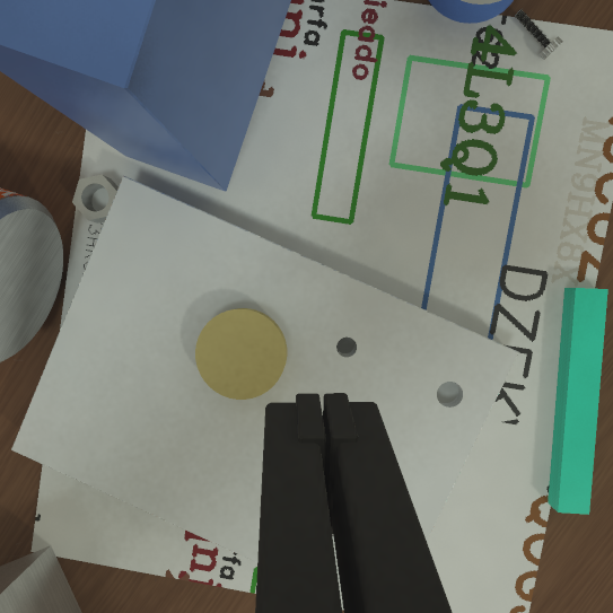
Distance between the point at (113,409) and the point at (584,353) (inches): 8.5
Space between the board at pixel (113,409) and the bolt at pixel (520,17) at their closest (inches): 4.9
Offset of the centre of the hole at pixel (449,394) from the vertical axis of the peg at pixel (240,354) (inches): 3.7
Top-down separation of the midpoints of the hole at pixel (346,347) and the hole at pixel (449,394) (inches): 2.0
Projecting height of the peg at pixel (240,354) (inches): 0.3
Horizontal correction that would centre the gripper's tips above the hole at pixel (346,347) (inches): 0.6
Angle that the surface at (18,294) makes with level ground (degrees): 90
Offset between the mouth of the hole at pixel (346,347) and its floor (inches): 0.5
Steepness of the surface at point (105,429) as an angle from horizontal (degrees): 0
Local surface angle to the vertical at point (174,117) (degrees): 0
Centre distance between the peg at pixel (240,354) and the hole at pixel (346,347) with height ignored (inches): 1.8
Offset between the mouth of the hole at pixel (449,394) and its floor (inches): 0.3
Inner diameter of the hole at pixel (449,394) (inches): 0.5
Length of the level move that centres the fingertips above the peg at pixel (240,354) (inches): 1.4
